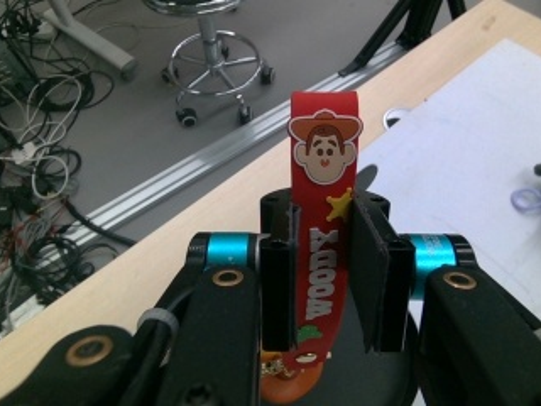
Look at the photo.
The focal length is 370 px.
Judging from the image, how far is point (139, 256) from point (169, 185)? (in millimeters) 782 millimeters.
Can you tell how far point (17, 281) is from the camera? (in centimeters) 99.5 centimeters.
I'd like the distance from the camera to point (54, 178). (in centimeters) 114.4 centimeters.
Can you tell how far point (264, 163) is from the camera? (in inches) 17.8 inches.
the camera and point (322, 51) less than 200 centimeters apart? Yes.
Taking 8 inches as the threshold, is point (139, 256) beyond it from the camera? Yes.
